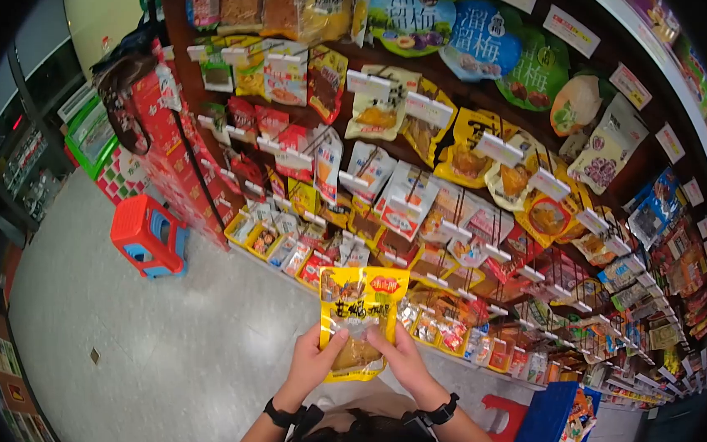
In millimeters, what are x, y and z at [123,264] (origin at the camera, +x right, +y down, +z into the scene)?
(-1892, 312, 1437)

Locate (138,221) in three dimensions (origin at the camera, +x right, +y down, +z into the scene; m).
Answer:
(-1.226, -0.022, 1.079)

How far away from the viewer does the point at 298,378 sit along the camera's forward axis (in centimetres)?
34.8

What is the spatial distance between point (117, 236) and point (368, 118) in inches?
61.04

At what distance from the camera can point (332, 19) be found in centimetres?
46.2

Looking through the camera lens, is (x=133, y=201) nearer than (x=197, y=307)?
Yes

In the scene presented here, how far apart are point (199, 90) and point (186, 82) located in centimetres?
7.1

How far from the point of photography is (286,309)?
1536 mm

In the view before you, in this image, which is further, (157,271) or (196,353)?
(157,271)

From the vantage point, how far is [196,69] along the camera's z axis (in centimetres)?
72.9

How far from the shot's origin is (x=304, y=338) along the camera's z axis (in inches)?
15.12

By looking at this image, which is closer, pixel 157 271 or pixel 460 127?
pixel 460 127

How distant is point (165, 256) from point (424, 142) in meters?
1.621

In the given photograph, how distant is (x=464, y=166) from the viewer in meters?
0.613

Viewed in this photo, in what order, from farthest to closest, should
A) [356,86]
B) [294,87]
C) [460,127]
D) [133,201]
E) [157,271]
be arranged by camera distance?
[157,271] > [133,201] > [294,87] > [460,127] > [356,86]

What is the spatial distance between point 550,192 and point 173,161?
1.255 metres

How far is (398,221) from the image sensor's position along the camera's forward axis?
89.5 cm

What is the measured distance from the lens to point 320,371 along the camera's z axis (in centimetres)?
35.4

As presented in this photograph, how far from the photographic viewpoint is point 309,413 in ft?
1.174

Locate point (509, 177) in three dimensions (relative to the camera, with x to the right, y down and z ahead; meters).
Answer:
(0.390, -0.115, 0.552)

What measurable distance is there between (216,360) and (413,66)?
5.919 ft

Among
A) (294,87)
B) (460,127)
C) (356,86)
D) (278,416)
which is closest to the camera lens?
(278,416)

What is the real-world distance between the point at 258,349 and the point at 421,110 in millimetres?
1571
